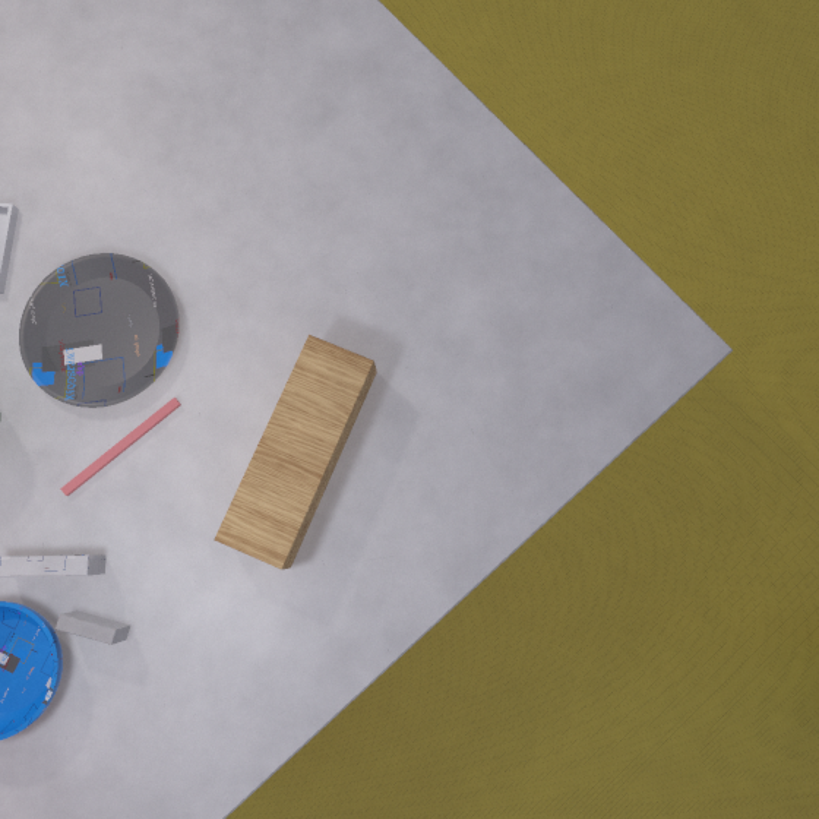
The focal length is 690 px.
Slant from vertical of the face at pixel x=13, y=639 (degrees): 90
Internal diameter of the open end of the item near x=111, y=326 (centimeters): 17.0
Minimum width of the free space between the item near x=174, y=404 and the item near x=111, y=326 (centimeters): 2.5
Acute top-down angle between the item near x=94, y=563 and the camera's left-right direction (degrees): 1
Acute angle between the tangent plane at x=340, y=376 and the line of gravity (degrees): 90
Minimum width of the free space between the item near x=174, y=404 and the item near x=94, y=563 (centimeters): 6.1
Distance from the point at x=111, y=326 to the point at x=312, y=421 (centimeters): 26.4
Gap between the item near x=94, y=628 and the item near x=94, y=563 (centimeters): 3.7
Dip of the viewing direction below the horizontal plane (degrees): 79
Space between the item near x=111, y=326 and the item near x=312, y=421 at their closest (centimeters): 13.7
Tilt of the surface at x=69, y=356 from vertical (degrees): 90
